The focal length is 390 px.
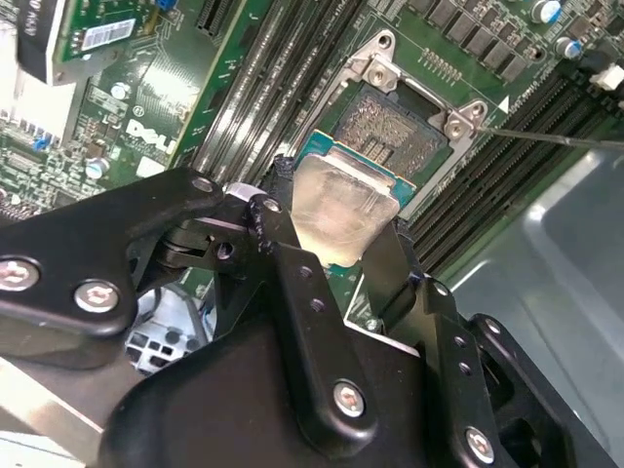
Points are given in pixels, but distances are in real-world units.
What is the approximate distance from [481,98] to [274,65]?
97 mm

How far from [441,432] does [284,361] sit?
31 mm

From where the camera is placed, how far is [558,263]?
0.605 feet

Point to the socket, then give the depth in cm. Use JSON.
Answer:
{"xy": [398, 125], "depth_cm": 18.5}

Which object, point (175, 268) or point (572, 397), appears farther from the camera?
point (572, 397)

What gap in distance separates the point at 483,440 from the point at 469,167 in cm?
15.4

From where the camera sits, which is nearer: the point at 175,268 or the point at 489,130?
the point at 175,268

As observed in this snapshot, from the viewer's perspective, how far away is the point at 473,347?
94mm

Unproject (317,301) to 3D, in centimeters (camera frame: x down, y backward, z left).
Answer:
(1.4, -8.0, -0.1)

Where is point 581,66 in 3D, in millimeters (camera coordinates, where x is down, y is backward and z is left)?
(-69, -160, -114)

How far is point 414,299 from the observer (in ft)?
0.381

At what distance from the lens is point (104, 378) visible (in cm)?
5.9

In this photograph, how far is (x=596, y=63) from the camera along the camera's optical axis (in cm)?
15.5

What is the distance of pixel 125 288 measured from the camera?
2.54 inches

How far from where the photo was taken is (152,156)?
0.201 metres

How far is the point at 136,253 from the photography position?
0.081 meters

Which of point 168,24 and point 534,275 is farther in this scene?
point 534,275

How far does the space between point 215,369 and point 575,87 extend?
0.195 m
